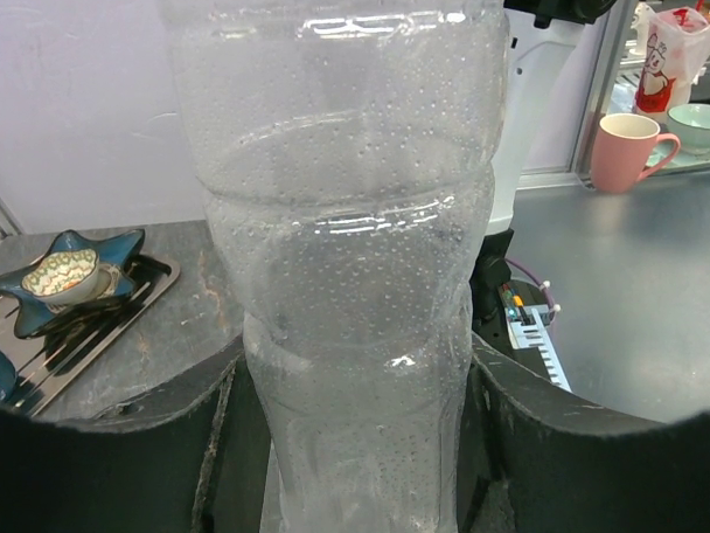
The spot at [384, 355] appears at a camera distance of 9.2 centimetres.
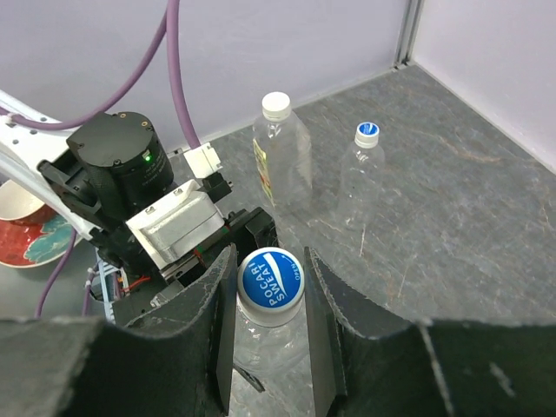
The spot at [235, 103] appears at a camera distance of 81.8 centimetres.
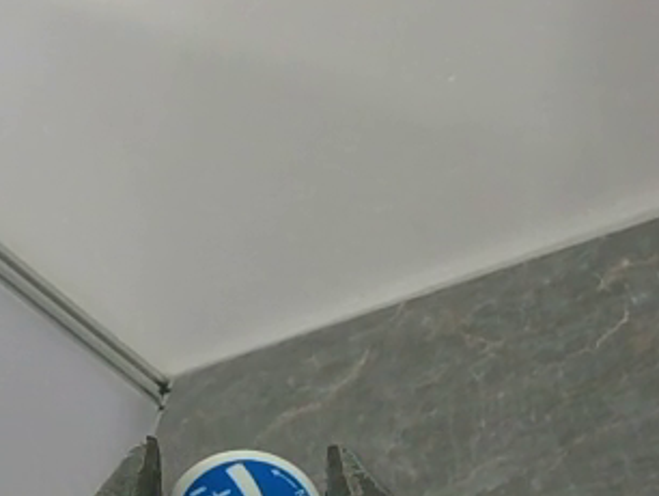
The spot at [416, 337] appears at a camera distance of 87.2 centimetres.
